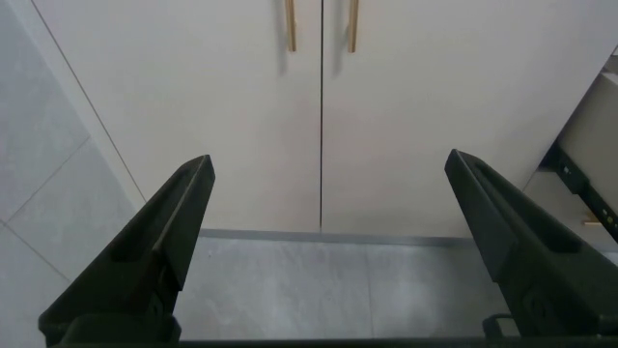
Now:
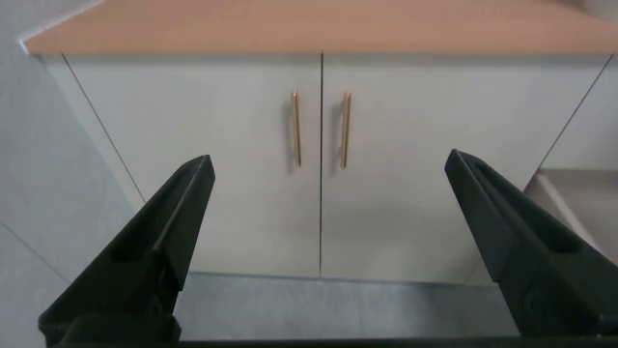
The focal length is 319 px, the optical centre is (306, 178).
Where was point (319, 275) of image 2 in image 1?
[319, 231]
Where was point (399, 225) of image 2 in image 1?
[418, 154]
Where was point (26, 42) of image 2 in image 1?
out of view
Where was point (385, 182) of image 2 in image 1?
[404, 84]
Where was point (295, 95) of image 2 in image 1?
out of view
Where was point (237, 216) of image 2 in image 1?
[218, 144]
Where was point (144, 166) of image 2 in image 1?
[97, 69]
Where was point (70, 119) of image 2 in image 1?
out of view
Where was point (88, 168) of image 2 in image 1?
[19, 63]
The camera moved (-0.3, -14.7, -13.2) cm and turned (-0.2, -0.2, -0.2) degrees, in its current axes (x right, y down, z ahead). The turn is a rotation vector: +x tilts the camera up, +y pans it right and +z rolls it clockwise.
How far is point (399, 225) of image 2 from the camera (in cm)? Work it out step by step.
Match in image 1: (418, 154)
Lens distortion: small
Corrected for the turn = (418, 154) rotated by (0.2, 0.2, 0.2) degrees = (419, 153)
Shift in y = 153 - 225 = -72 px
Pixels from centre = 153 - 178 = -25 px
Depth = (focal length * move down - pixels from centre * move ahead) / shift = (319 * (-14.7) - (-25) * (-13.2)) / (-72) = (-4689.3 - 330) / (-72) = -5019.3 / (-72) = 69.7 cm
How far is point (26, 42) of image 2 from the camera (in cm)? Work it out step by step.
Match in image 1: out of view, so can't triangulate
Estimated depth: about 45.4 cm
